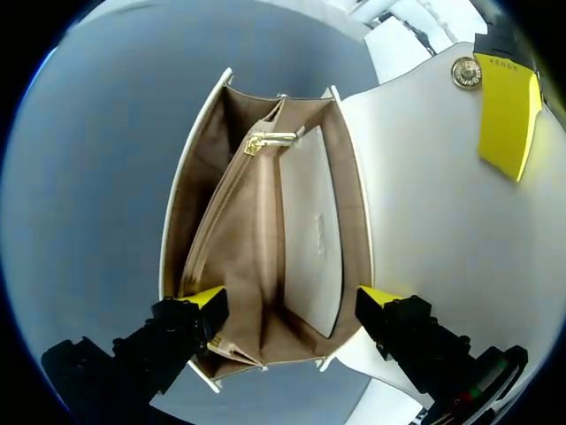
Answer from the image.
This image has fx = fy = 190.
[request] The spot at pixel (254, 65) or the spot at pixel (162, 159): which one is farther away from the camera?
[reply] spot at pixel (254, 65)
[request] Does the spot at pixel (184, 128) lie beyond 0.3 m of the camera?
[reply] no
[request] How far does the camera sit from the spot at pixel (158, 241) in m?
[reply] 0.151
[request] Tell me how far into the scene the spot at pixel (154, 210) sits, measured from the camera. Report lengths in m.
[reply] 0.150
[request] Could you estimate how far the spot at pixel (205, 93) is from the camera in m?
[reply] 0.171
